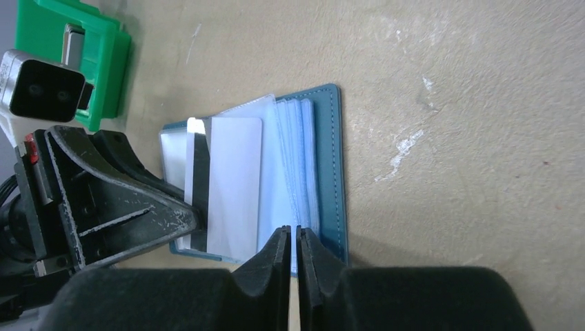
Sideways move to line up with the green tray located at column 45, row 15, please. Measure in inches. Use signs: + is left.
+12.5
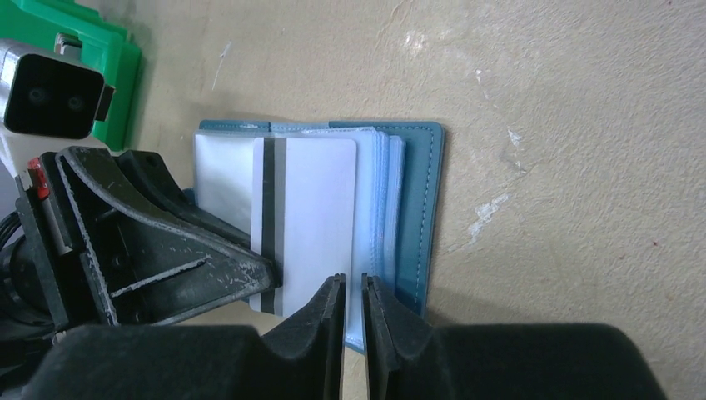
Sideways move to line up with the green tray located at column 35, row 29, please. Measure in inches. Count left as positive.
+12.9
